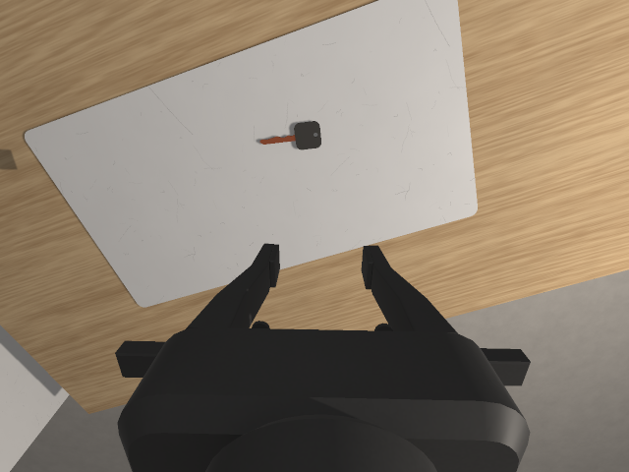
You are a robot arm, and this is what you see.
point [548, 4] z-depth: 10.1 inches.
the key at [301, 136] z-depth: 11.5 inches.
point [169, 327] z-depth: 15.5 inches.
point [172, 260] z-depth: 13.8 inches.
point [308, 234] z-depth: 13.4 inches.
